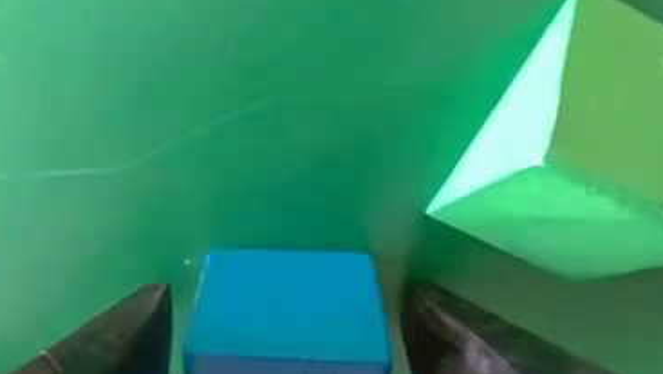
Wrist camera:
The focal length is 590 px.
Looking through the camera, pixel (264, 268) is about 97 mm away.
The camera is separated from the green block at (600, 132) by 76 mm.
From the lens, the blue block at (288, 371) is about 78 mm away.
Comparing pixel (550, 320) and pixel (488, 369), the more distant object is pixel (550, 320).
